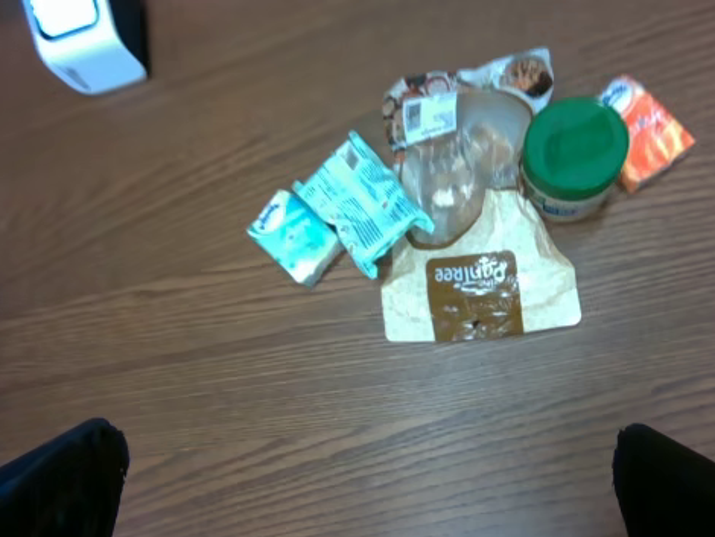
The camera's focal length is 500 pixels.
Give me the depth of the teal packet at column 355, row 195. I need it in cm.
41.9 cm
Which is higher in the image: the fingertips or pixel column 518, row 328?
pixel column 518, row 328
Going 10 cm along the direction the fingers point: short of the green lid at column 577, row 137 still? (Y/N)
Y
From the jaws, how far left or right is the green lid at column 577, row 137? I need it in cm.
12.8 cm right
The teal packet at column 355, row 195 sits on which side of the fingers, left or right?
left
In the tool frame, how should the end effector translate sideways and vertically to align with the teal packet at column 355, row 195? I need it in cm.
2.2 cm left and 4.4 cm down
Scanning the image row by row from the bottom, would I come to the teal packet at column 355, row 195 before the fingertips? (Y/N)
N
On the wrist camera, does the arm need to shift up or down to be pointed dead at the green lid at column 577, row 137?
up
